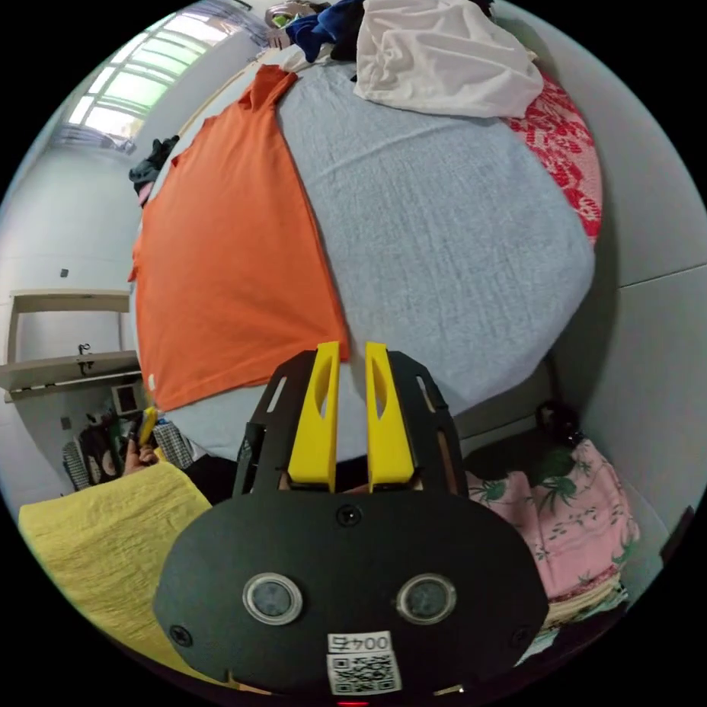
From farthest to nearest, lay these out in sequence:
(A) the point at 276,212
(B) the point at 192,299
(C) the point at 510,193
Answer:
(B) the point at 192,299 → (A) the point at 276,212 → (C) the point at 510,193

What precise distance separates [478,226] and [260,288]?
0.302m

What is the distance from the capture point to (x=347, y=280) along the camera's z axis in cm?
24.8

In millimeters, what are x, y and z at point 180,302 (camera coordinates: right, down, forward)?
(-416, -123, 404)

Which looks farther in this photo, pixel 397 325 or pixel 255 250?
pixel 255 250

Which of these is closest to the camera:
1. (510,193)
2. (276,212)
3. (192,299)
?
(510,193)

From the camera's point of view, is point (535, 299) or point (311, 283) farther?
point (311, 283)

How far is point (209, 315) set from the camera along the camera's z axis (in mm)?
351

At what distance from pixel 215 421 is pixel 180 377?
0.164 m

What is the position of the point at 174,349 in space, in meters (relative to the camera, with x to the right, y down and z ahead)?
(-0.449, -0.011, 0.423)

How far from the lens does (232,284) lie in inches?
12.64

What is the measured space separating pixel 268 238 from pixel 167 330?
1.343ft

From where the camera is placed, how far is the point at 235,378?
1.083 ft

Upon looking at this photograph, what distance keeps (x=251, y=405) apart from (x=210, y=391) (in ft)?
0.384

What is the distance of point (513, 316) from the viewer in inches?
7.22

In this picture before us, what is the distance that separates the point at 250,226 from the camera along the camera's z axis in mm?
300

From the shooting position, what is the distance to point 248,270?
304 millimetres

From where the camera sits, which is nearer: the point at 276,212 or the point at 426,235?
the point at 426,235

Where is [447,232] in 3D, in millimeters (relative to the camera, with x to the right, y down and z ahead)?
(104, -133, 201)

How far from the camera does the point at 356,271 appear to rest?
0.799 feet

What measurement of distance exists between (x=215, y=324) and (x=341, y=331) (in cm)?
25.7

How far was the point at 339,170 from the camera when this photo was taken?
0.241 metres

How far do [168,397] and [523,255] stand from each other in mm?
783
